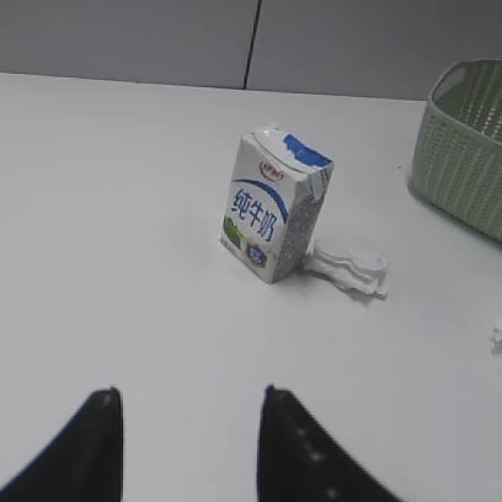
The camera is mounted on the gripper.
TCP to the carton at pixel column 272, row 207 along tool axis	33.5 cm
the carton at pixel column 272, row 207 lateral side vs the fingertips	Right
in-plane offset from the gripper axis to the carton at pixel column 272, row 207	6.3 cm to the right, 3.6 cm down
